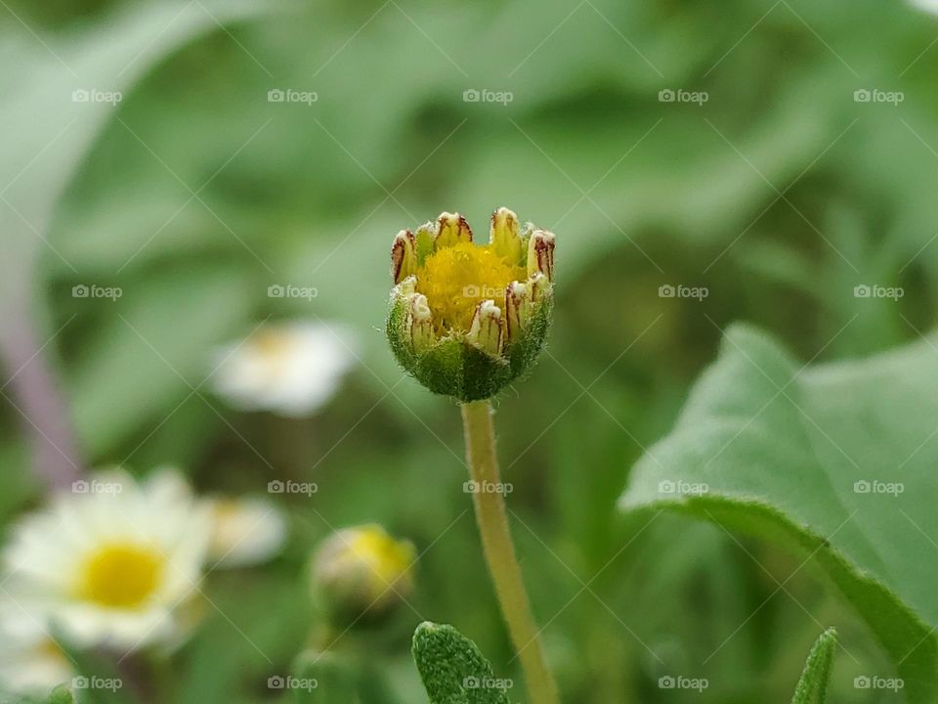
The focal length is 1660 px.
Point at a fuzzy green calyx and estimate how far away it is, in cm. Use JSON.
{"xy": [469, 303], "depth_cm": 9.5}
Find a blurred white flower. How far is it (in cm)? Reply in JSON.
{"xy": [284, 368], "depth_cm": 18.3}
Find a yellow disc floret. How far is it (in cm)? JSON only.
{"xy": [463, 283], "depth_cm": 9.5}
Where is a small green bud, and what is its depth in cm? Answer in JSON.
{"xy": [362, 572], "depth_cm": 12.0}
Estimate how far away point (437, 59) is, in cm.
20.5
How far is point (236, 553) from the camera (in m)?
0.158
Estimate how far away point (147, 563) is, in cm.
15.2
